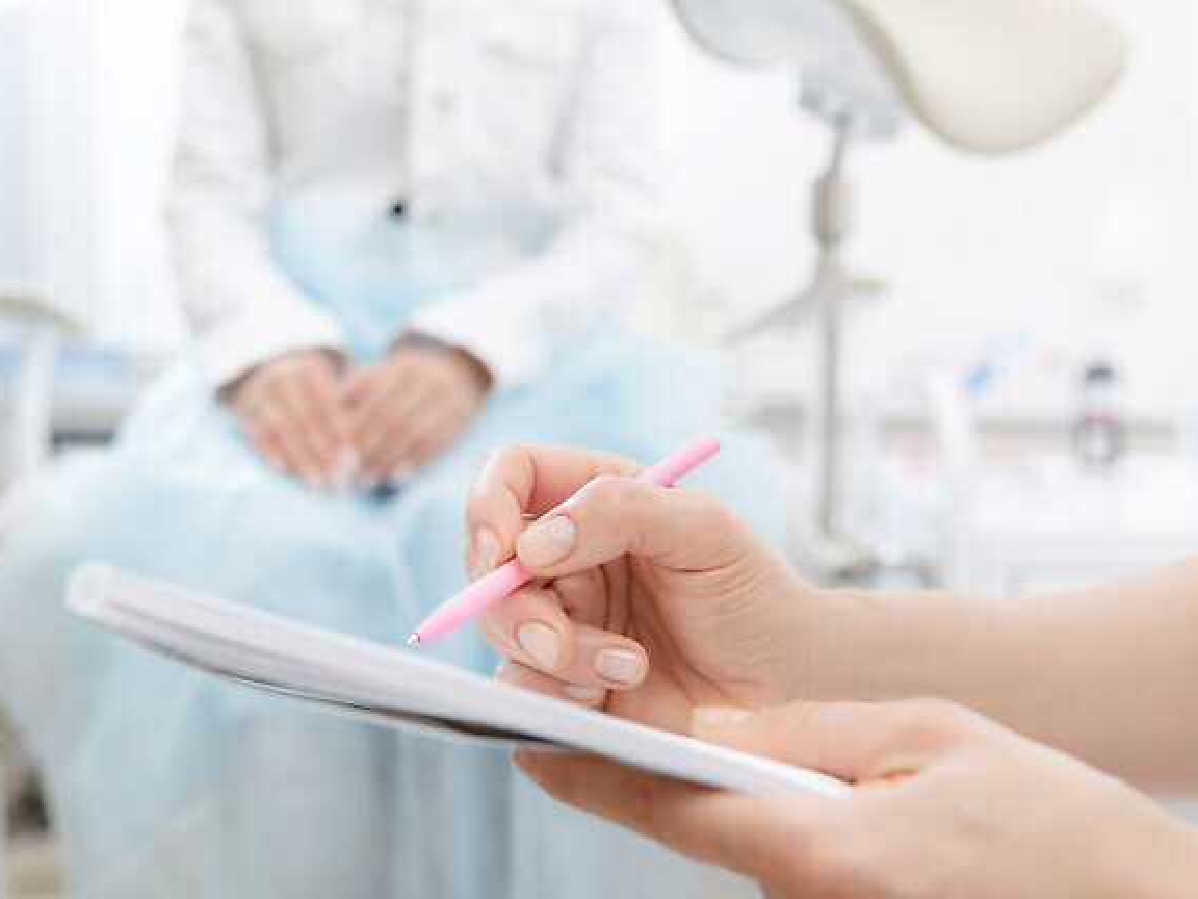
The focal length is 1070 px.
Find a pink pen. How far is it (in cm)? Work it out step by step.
Location: (523, 575)
Opposite edges: (410, 641), (718, 438)
Size in the image = sqrt((718 - 410)^2 + (641 - 438)^2) = 369 px
Physical size: about 13.2 cm
Depth = focal length * physical size / size in the image = 1070 * 13.2 / 369 = 38.3 cm
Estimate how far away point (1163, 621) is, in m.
0.520
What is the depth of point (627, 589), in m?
0.448
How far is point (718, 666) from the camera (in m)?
0.449
